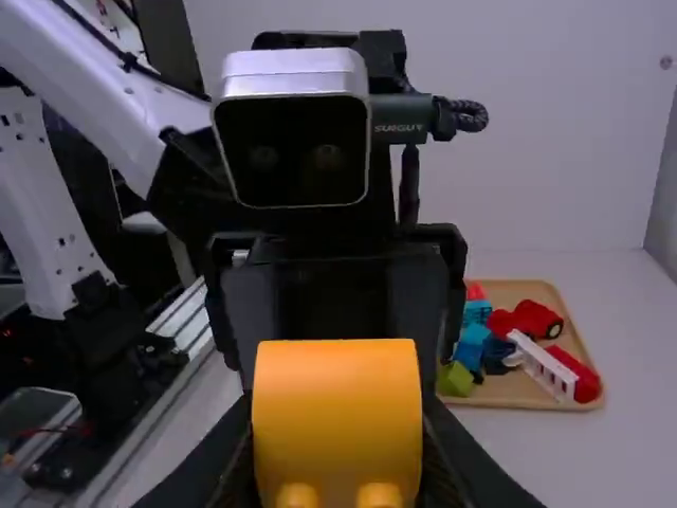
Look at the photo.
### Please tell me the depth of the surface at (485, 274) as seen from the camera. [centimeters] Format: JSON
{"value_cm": 73.1}

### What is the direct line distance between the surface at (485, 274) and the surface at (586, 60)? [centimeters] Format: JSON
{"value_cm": 37.0}

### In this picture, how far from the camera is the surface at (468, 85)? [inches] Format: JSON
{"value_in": 27.1}

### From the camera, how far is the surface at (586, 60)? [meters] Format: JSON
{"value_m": 0.636}

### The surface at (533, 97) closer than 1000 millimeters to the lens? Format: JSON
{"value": true}

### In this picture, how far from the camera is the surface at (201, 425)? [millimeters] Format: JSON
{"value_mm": 497}

